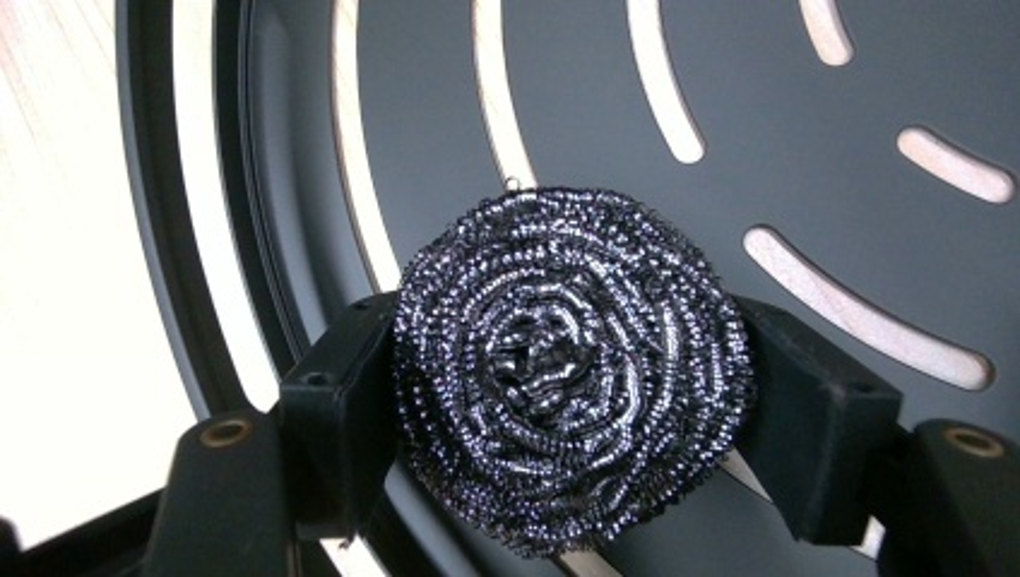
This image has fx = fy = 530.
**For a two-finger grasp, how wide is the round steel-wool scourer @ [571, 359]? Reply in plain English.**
The span of the round steel-wool scourer @ [571, 359] from edge to edge is 5.0 cm.

